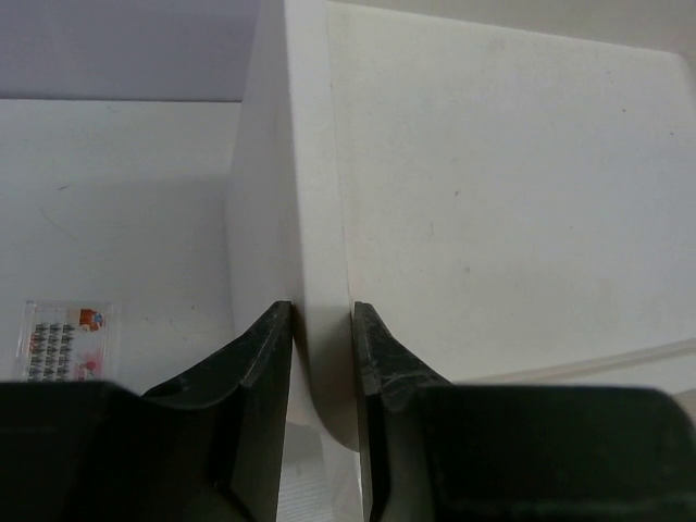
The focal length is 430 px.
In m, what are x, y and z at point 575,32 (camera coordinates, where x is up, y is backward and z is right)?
(0.115, -0.209, 0.117)

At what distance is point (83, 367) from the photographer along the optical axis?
0.326 m

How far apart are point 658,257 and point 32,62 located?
43.1 cm

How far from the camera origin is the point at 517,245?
0.180 meters

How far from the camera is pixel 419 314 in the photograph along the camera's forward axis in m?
0.164

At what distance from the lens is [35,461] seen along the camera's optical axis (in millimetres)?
31

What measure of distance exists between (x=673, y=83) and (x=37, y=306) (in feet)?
1.445

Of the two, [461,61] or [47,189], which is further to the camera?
[47,189]

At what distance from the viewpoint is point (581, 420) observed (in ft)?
0.105

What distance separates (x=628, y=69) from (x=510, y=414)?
0.834 ft

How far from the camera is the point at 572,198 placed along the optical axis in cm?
19.2

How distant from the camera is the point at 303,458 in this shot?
362 millimetres

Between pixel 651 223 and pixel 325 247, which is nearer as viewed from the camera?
pixel 325 247

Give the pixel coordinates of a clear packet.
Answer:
[65, 339]

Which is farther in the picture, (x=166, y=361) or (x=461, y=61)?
(x=166, y=361)

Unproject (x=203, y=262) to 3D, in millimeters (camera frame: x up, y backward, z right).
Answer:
(2, -372, -119)

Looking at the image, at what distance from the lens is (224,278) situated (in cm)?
37.5

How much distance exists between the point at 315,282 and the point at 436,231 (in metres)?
0.070
